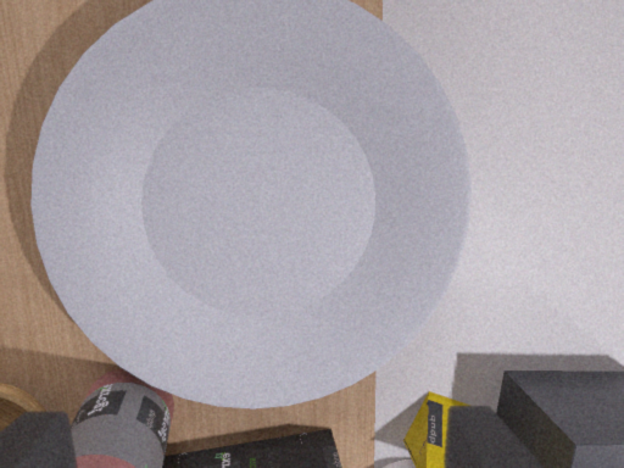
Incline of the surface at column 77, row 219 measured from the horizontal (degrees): 23
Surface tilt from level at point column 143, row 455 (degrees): 90
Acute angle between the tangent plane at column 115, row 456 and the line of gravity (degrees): 1
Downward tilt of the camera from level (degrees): 74
